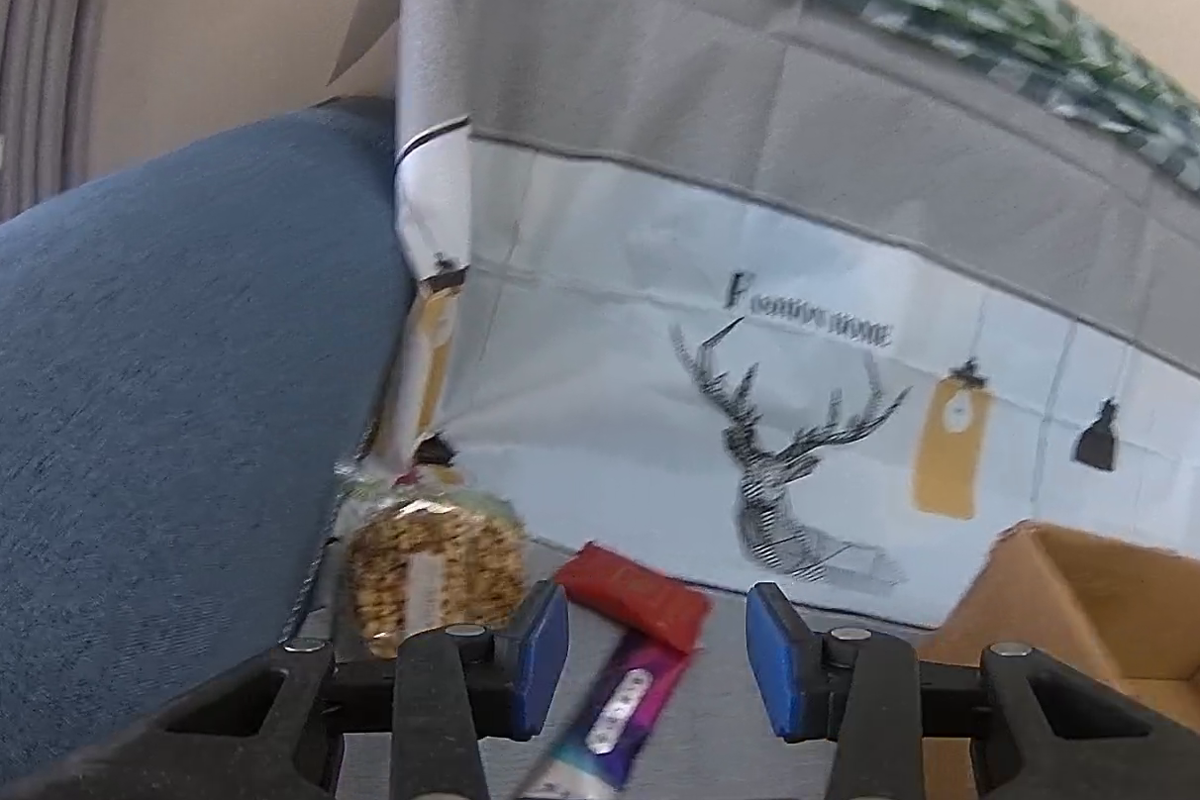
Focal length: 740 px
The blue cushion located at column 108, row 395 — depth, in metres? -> about 0.158 metres
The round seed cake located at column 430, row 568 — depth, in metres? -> about 0.288 metres
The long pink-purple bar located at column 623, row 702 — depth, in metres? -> about 0.321 metres
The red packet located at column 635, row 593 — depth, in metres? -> about 0.377 metres
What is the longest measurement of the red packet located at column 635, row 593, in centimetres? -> about 8.0 centimetres
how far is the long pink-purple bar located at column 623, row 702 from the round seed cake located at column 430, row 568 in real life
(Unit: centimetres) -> about 10.8 centimetres
